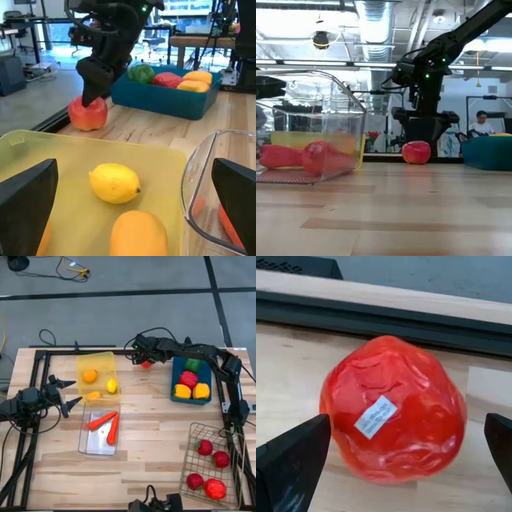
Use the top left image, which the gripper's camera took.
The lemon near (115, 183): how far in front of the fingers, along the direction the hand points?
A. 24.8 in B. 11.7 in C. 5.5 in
C. 5.5 in
